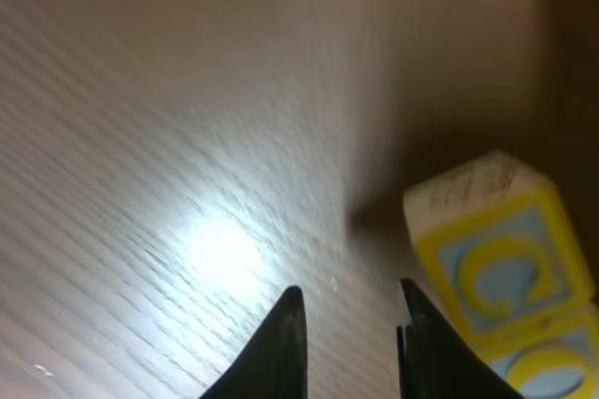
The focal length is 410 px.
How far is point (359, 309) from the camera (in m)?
0.12
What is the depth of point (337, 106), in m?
0.11
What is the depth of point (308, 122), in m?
0.11
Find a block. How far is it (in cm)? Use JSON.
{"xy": [494, 242], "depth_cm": 8.5}
